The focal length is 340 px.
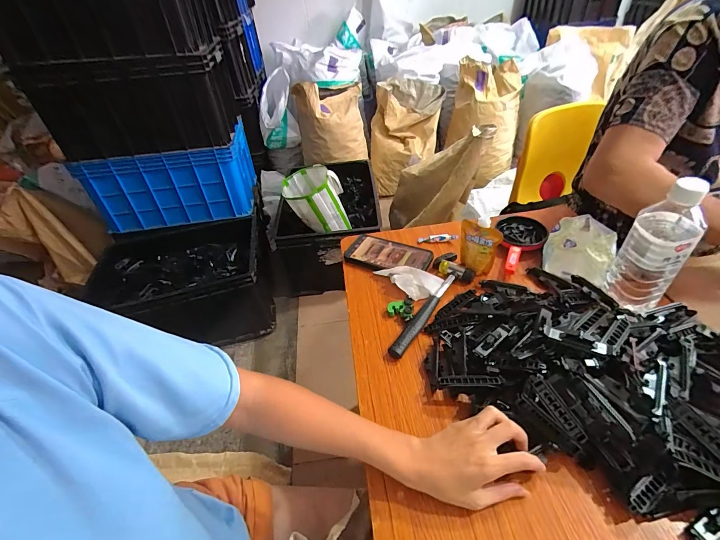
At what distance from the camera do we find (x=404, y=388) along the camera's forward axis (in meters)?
0.47

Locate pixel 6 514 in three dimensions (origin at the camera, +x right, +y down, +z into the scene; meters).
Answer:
(-0.176, 0.122, 0.172)

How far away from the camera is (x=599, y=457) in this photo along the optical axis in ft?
1.24

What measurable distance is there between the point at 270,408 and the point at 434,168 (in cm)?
129.1

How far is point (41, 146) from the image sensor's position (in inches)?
77.69

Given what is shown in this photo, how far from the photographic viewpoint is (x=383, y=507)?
0.37 m

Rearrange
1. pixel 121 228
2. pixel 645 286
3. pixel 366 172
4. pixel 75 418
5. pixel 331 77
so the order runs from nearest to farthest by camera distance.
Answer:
pixel 75 418, pixel 645 286, pixel 121 228, pixel 366 172, pixel 331 77

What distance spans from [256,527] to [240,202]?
1280 millimetres

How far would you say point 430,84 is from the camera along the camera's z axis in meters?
2.04

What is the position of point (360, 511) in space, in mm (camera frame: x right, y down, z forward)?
(1, 305, 435)

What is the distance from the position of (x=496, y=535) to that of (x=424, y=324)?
267 mm

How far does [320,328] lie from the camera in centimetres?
139.0

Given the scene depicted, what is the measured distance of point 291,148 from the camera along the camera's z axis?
218.1cm

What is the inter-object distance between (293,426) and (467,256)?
40.9 centimetres

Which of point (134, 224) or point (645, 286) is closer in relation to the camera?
point (645, 286)

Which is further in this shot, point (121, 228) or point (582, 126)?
point (121, 228)

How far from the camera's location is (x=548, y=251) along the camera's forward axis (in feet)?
2.02

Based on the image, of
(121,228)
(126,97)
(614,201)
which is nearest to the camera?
(614,201)

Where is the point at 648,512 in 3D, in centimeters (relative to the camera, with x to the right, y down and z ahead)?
(28.3, 23.8, 33.8)

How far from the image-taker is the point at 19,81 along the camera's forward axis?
114.2 cm

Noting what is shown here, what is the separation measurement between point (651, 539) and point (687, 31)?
673mm

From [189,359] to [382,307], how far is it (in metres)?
0.33

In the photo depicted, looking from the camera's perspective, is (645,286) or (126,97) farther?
(126,97)
